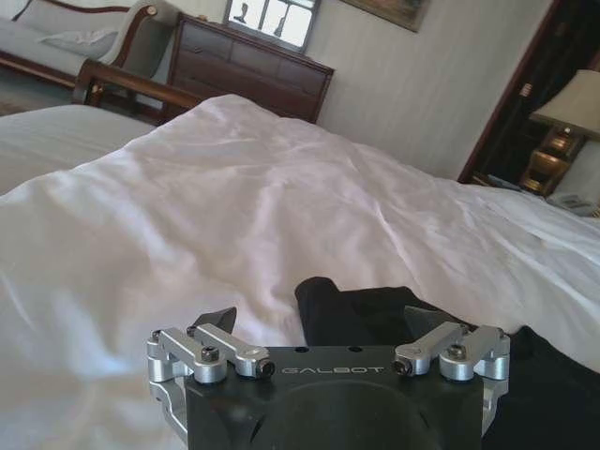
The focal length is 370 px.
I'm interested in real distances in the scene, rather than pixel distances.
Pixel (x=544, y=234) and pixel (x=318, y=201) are 0.799 metres apart.
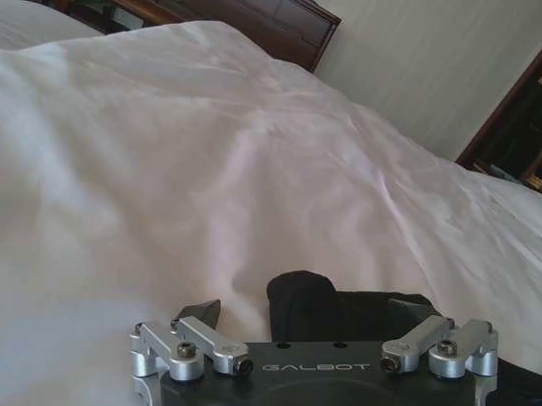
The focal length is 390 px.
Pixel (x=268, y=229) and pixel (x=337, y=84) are 3.035 metres apart.
